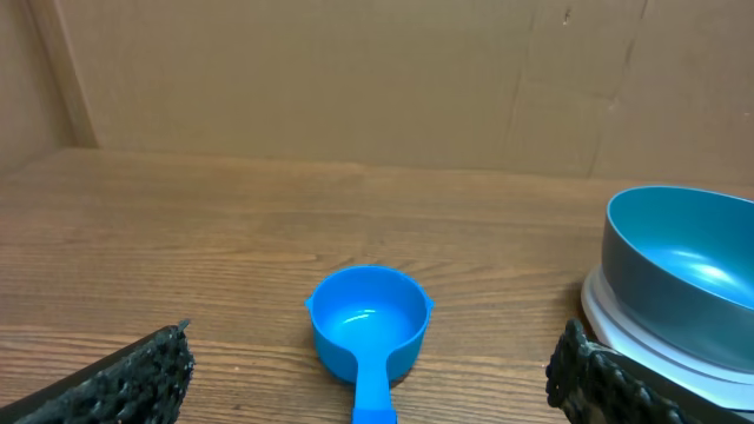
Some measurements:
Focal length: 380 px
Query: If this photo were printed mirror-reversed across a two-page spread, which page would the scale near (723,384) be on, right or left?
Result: left
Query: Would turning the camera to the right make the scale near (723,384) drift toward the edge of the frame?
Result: no
